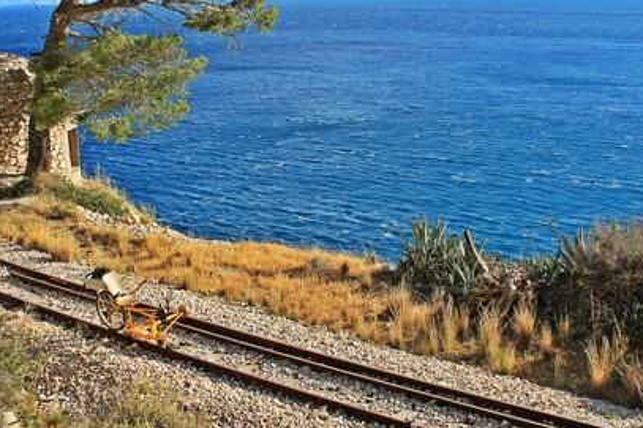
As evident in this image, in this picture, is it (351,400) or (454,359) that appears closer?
(351,400)

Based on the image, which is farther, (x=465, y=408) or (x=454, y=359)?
(x=454, y=359)

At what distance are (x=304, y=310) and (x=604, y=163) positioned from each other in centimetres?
2901

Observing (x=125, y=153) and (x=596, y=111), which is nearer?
(x=125, y=153)

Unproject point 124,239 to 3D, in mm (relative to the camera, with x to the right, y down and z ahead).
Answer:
(-4308, 552, 18372)

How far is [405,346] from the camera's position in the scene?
13.0 metres

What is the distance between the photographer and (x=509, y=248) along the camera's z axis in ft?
91.1

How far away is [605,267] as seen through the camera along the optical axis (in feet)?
46.4

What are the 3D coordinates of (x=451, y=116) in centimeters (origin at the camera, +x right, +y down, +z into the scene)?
(789, -597, 5214)

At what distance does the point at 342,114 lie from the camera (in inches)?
2066

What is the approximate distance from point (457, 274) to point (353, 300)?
6.61 ft

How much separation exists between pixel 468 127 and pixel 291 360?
38610mm

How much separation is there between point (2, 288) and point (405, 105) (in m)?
44.0

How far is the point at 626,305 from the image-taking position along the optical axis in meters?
13.7

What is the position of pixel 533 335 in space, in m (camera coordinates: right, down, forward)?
(3.26, 1.88, 13.19)

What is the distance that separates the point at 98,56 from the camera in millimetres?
19900

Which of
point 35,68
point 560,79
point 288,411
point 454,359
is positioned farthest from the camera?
point 560,79

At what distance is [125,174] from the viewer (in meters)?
38.4

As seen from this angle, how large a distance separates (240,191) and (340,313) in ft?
70.2

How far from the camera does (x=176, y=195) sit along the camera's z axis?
34.6 meters

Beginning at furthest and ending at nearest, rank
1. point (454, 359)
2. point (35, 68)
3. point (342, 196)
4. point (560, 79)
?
point (560, 79) > point (342, 196) > point (35, 68) > point (454, 359)

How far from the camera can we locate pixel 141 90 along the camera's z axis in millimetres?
21308

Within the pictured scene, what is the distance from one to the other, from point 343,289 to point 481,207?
18030mm
